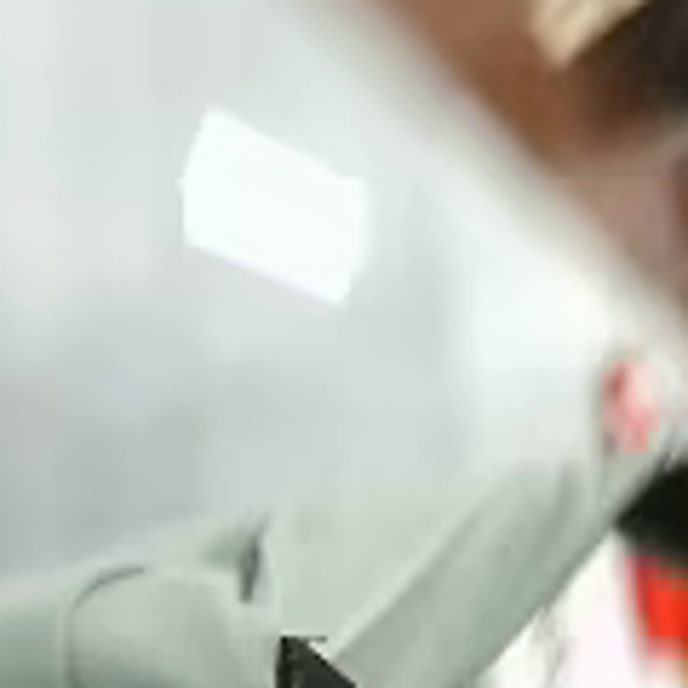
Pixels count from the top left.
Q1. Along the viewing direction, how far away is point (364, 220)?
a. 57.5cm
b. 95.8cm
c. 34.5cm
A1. b. 95.8cm

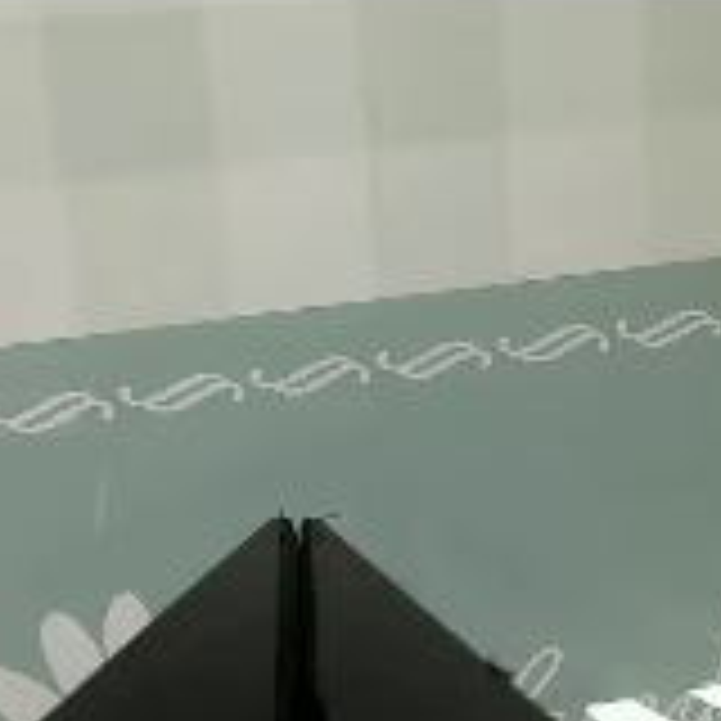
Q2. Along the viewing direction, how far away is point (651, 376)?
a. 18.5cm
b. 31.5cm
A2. b. 31.5cm

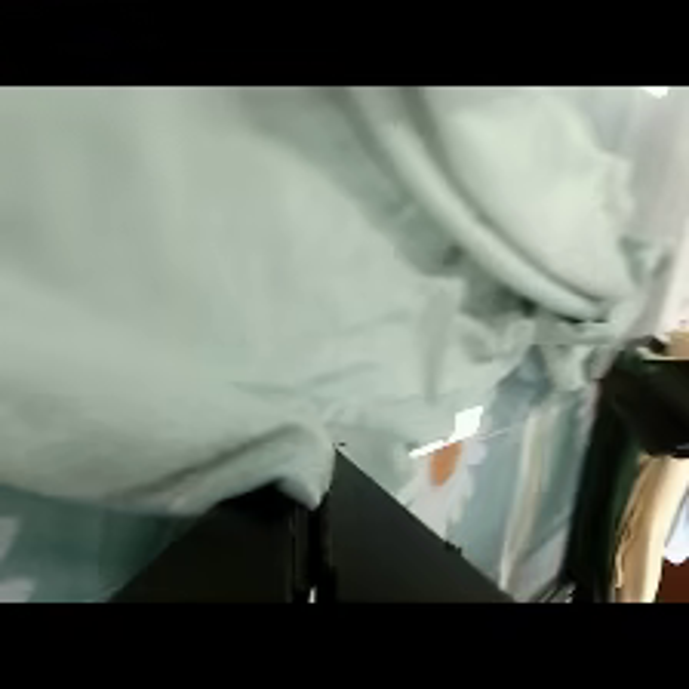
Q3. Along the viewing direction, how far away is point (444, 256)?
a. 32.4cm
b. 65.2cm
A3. a. 32.4cm

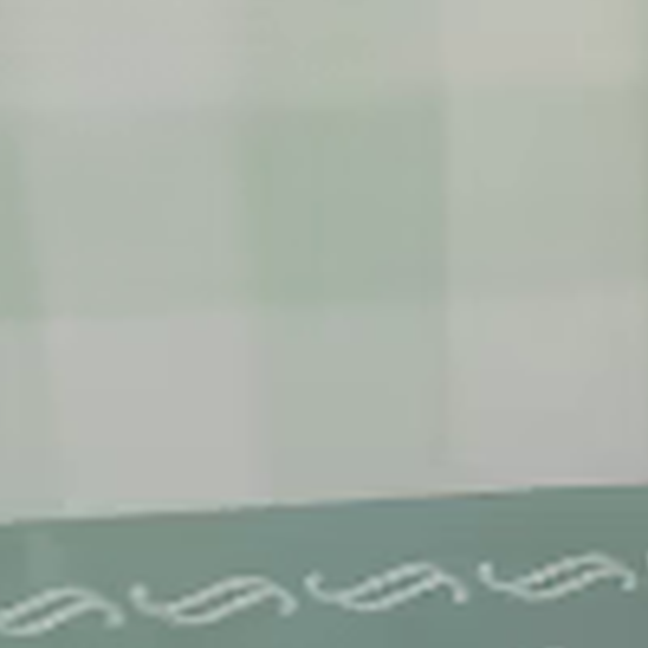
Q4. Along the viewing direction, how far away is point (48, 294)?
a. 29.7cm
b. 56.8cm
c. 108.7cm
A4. a. 29.7cm

